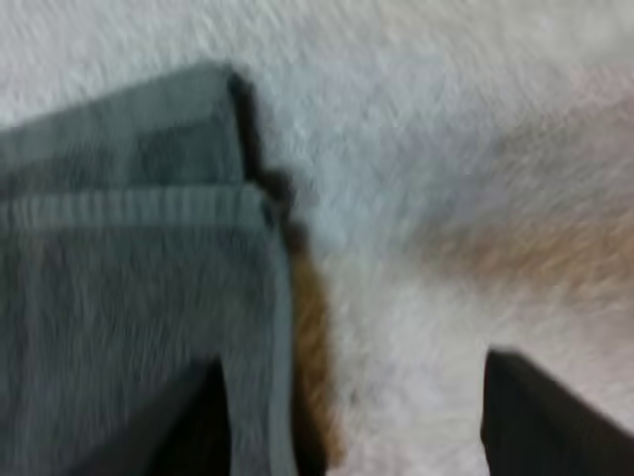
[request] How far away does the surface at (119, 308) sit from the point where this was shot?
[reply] 17.7 centimeters.
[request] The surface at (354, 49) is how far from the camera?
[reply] 21.0 centimeters.
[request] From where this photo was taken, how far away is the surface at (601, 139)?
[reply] 18.0 centimeters.
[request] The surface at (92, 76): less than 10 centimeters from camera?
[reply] No.
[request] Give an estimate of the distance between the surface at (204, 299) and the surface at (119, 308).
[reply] 2.9 centimeters.
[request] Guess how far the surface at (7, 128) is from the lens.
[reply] 28.3 centimeters.
